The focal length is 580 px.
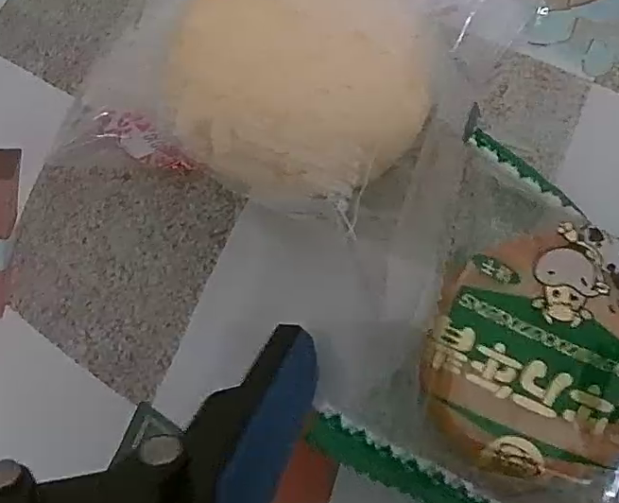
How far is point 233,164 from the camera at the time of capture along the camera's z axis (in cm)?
11.0

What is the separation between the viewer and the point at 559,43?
0.441ft

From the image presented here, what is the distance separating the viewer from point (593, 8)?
0.440 ft

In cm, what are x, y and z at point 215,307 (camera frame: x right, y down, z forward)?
(-2.3, 1.4, 13.9)

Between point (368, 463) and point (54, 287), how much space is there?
0.095 m

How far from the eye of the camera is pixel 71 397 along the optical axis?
0.470 ft

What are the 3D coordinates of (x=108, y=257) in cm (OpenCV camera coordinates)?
(-5.4, 0.3, 14.9)

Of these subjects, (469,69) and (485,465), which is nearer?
(485,465)

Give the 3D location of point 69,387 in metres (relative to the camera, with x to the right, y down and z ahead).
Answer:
(-0.066, 0.036, 0.144)

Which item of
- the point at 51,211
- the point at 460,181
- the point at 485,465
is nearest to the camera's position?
the point at 485,465

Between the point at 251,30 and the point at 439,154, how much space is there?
0.054 metres

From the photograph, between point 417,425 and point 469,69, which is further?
point 469,69

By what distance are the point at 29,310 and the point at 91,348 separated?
0.081 ft

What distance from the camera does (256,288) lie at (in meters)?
0.138

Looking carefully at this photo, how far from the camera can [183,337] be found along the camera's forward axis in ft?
0.458

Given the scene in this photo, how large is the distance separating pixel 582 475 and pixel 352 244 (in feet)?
0.234

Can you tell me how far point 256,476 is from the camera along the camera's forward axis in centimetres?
8.7

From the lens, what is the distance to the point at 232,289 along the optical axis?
139mm

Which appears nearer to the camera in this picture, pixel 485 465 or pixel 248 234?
pixel 485 465

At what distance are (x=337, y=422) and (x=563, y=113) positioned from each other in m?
0.091

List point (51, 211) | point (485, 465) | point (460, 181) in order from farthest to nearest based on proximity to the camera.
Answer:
point (51, 211) → point (460, 181) → point (485, 465)

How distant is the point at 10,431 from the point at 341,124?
127 millimetres

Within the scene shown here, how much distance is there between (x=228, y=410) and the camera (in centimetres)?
9.1
